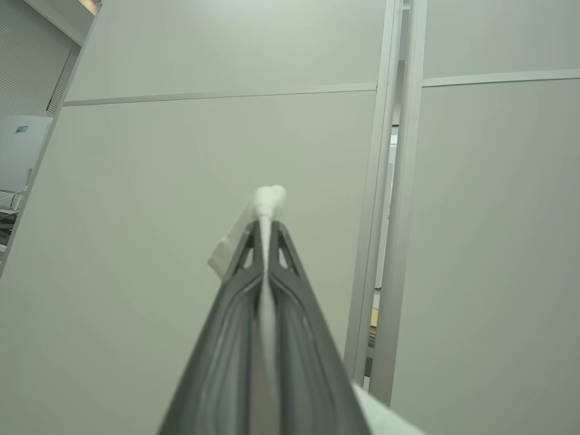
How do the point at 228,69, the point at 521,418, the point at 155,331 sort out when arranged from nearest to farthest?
the point at 521,418
the point at 155,331
the point at 228,69

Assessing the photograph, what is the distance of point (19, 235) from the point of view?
81.3 cm

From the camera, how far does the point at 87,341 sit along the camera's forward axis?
0.667 metres

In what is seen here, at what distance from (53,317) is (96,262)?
0.588 ft

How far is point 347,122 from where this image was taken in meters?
0.670

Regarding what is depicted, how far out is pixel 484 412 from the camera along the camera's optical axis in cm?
47.9

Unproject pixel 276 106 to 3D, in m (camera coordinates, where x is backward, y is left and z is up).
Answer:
(-0.730, 0.035, 0.274)

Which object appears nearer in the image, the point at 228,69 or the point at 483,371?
the point at 483,371

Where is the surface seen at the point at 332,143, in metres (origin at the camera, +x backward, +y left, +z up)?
(-0.666, -0.093, 0.165)

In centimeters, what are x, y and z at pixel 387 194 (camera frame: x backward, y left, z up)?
(-61.3, -19.5, 4.6)

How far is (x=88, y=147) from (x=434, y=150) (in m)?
0.909

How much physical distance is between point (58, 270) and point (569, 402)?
3.597 feet

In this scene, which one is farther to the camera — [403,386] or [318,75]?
[318,75]

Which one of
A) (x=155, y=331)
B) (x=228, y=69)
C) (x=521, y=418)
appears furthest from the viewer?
(x=228, y=69)

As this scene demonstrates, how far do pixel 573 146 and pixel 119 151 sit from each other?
103.3 cm

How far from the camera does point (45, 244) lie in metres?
0.787

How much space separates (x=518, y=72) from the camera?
21.41 inches

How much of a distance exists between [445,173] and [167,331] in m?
0.659

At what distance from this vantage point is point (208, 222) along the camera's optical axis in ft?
2.255

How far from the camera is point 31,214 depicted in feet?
2.658

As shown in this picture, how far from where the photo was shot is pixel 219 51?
82.2cm

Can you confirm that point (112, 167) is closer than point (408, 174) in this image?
No

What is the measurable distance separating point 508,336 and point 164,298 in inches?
25.90
